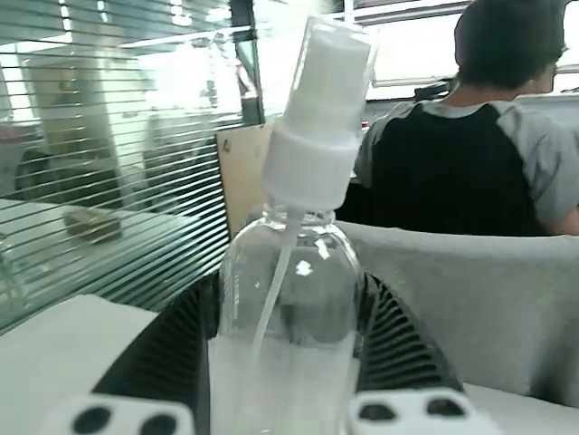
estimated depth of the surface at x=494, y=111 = 0.74 metres
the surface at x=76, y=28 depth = 0.80 metres
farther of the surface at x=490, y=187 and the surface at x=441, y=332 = The surface at x=490, y=187
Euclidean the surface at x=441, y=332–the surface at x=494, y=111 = 0.45 metres
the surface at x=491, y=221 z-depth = 0.75 metres
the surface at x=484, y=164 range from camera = 0.73 metres
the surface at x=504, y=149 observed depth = 0.72 metres
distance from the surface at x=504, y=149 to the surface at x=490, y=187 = 0.07 metres
